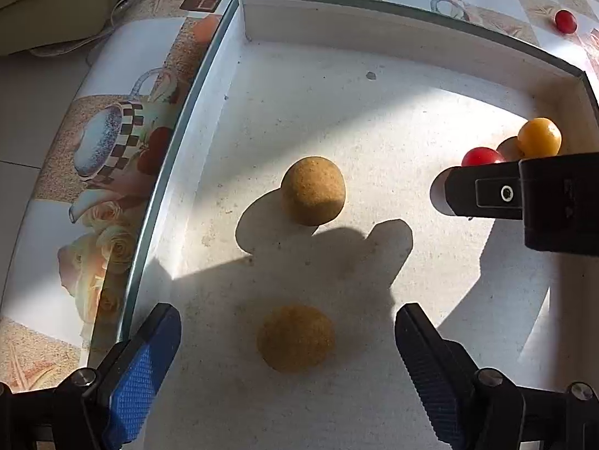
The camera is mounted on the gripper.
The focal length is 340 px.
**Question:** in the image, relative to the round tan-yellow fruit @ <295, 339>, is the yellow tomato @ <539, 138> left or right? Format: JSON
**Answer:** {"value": "right"}

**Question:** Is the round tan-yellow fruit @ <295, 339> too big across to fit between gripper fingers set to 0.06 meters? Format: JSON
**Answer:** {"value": false}

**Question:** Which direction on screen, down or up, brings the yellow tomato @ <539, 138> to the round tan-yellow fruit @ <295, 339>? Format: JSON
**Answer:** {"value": "down"}

